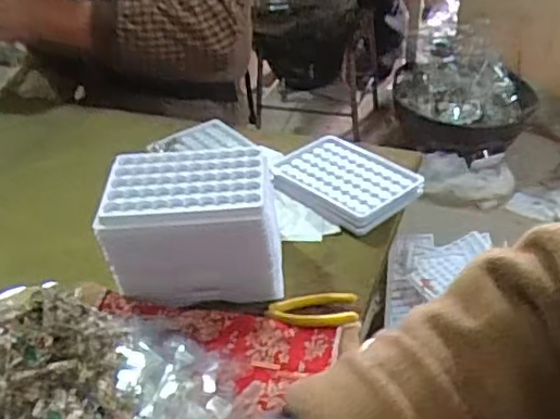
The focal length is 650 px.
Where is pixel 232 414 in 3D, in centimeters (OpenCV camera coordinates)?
(-3.1, 13.3, 42.3)

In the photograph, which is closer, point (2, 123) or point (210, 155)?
point (210, 155)

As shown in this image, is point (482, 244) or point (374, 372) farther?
point (482, 244)

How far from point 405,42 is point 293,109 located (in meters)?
0.674

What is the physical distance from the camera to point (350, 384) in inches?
10.86

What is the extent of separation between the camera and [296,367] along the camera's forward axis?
454 mm

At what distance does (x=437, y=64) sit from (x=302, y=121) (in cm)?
45.8

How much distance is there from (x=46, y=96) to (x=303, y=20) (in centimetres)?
94.6

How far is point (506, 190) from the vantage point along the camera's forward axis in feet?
5.977

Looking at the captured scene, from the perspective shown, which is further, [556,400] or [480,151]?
[480,151]

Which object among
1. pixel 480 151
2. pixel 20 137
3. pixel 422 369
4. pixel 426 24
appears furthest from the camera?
pixel 426 24

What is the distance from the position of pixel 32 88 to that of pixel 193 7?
0.380 meters

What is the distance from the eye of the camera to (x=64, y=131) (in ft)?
2.489

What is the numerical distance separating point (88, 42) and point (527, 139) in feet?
4.740

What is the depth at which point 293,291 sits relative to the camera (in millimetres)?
551

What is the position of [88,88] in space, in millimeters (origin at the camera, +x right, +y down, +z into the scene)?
(-298, -189, 1017)

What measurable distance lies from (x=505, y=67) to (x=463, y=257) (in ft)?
3.233

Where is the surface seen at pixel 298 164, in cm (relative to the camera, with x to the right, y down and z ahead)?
(1.9, -4.5, 65.0)

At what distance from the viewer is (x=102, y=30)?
0.801m

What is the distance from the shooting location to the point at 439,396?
0.875ft

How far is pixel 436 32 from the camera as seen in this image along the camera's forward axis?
95.48 inches

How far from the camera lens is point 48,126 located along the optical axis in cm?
77.0

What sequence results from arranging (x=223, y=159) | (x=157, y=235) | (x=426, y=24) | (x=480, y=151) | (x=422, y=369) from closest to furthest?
1. (x=422, y=369)
2. (x=157, y=235)
3. (x=223, y=159)
4. (x=480, y=151)
5. (x=426, y=24)
